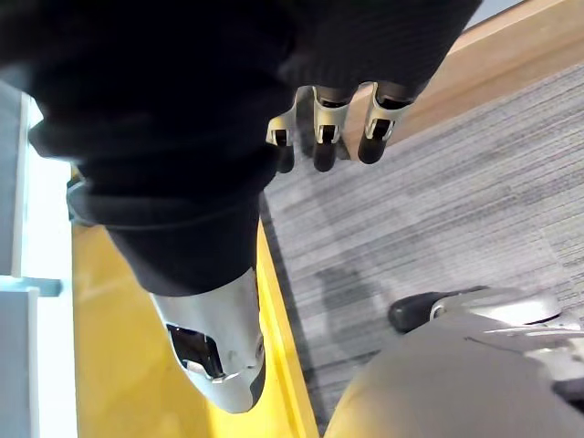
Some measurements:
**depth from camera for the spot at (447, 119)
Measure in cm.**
About 60.7 cm.

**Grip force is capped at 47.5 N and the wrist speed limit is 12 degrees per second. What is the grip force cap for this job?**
47.5 N

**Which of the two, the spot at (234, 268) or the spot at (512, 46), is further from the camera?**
The spot at (512, 46).

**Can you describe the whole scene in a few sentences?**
A robotic hand with a dark covering and silver, black-tipped fingers fills the upper left of the view. Below it are a yellow surface on the left and a grey, streaked floor on the right, with a light brown edge along the top. A pale, rounded object with a black tip sits at the lower right.

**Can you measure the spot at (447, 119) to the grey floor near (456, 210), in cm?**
About 20.6 cm.

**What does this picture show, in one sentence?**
It shows a close view of a black and silver robotic hand above a grey floor, beside a bright yellow surface.

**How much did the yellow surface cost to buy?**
The photo can't tell me its price.

